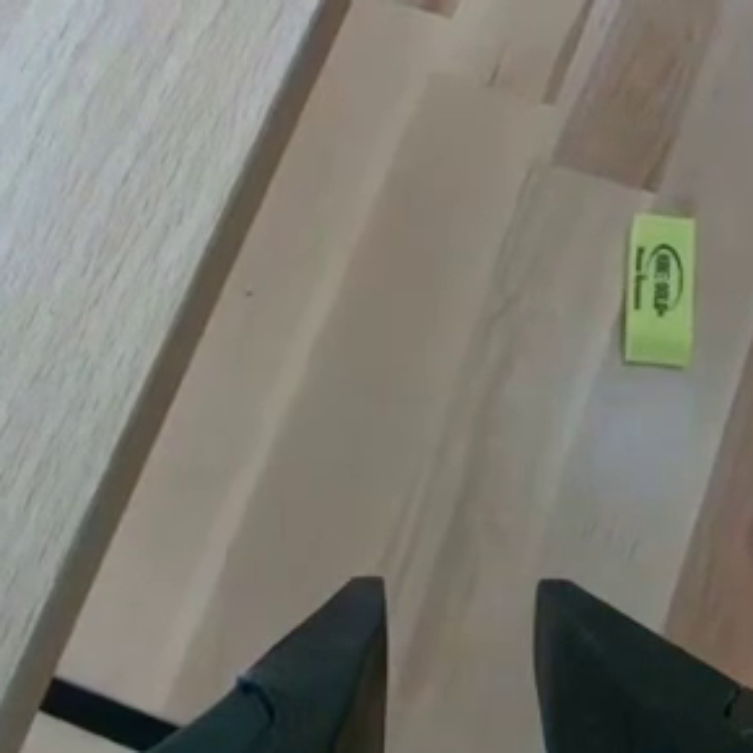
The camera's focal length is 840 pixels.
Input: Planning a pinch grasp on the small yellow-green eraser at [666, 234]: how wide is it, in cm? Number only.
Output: 2.1
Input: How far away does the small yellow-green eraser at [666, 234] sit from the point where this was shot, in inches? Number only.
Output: 11.1
